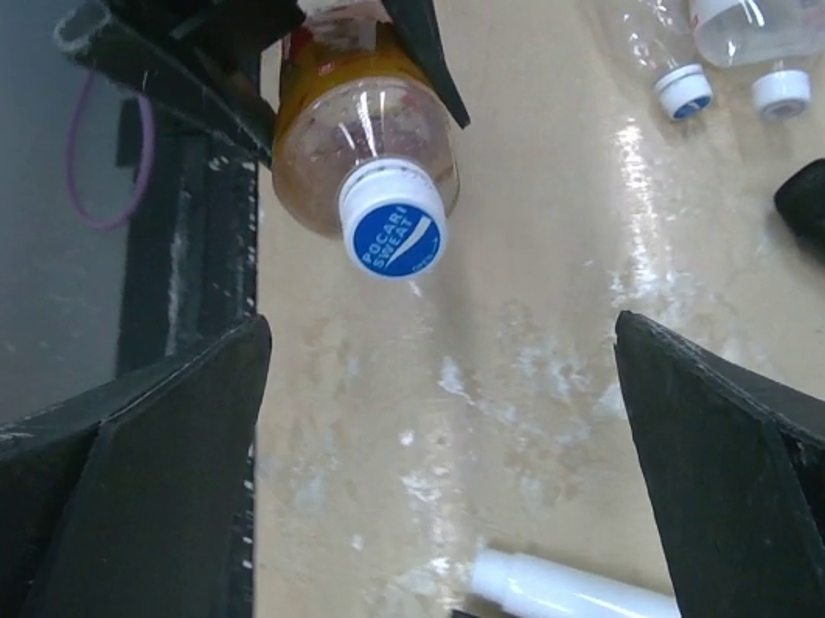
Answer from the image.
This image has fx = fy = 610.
- For moving the white tube at (532, 587) to the blue label at (396, 238), state the direction in the image: up or down.
- Up
- For the white tube at (532, 587), the stationary target, which direction must the blue label at (396, 238) be moved horizontally in the image?
- Right
- Is the blue label at (396, 238) supposed to come closer to the camera or go farther from the camera to get to the white tube at (532, 587)?
- Farther
- Robot gripper fingers open to 0.4 inches: is the blue label at (396, 238) too wide to fit between them? True or false?
- True
